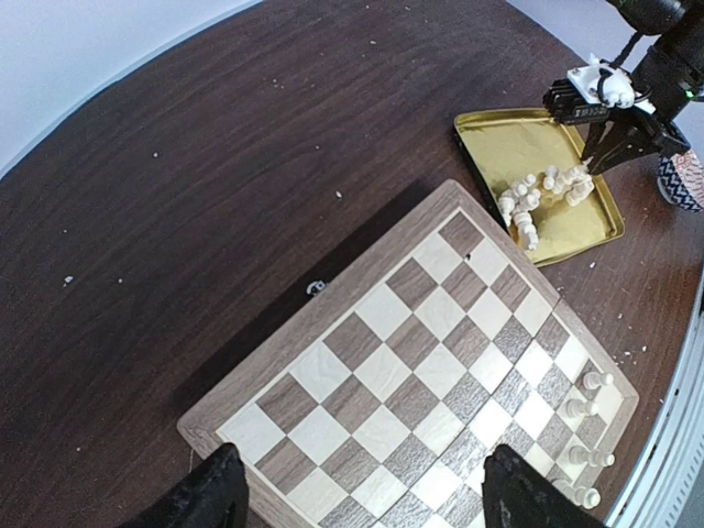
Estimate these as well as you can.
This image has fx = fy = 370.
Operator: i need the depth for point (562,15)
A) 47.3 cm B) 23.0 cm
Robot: A)
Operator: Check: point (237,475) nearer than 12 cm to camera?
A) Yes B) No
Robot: A)
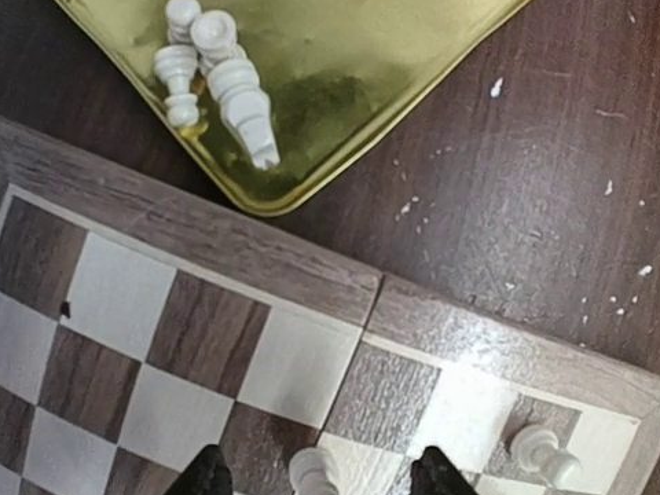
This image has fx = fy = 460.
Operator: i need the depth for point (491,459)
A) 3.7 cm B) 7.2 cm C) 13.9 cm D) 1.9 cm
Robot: C)
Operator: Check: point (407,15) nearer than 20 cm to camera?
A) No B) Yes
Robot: B)
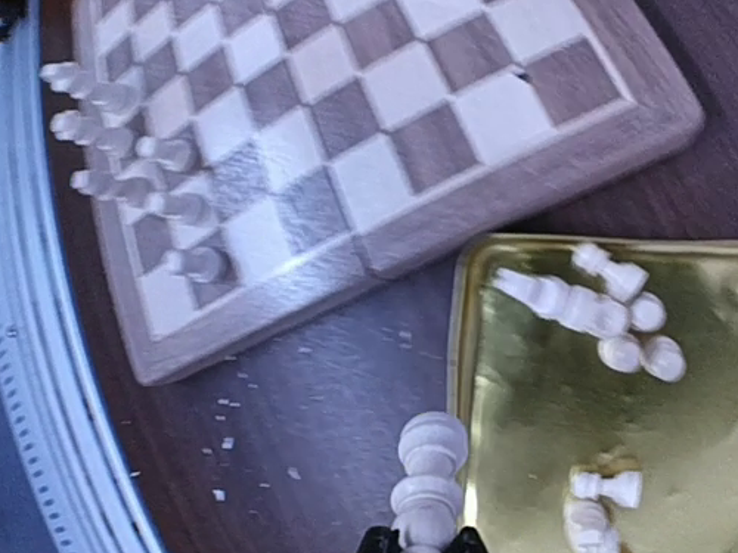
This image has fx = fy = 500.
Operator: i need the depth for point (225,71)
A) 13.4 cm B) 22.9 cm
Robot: B)
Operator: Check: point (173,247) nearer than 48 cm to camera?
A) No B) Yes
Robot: B)
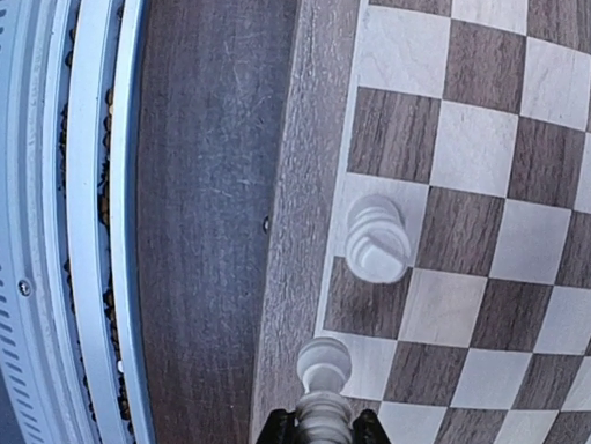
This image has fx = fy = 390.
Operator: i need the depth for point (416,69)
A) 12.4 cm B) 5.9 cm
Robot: A)
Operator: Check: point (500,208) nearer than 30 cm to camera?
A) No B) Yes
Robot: B)
